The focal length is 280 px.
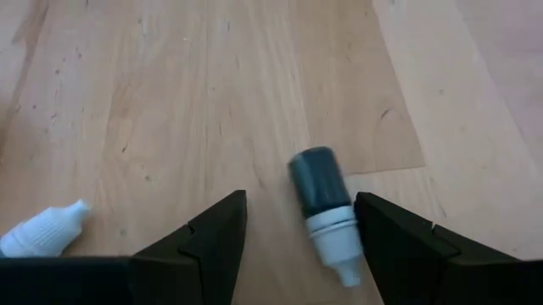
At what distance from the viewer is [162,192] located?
4.49 inches

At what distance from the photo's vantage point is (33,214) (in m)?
0.111

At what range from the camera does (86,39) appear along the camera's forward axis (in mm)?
149

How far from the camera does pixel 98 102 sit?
0.435 feet

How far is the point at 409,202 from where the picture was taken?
11.0cm

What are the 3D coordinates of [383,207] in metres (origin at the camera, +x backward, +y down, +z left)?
(-0.086, 0.017, -0.035)

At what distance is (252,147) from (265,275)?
5.2 centimetres

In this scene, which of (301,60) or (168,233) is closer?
(168,233)

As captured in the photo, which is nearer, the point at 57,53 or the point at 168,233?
the point at 168,233

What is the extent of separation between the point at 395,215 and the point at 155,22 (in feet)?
0.512

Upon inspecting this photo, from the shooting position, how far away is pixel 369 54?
0.459 feet

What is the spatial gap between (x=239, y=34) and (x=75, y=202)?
0.113 meters

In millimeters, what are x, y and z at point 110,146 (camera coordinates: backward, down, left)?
(-123, -4, 74)

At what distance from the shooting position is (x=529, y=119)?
12.3cm

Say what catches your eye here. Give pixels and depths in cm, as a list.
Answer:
- white bottle [44, 227]: 9.7 cm
- small dark dropper bottle [323, 207]: 9.6 cm

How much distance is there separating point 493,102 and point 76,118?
0.198m

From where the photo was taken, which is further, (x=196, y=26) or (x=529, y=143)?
(x=196, y=26)

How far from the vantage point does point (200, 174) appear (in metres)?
0.117
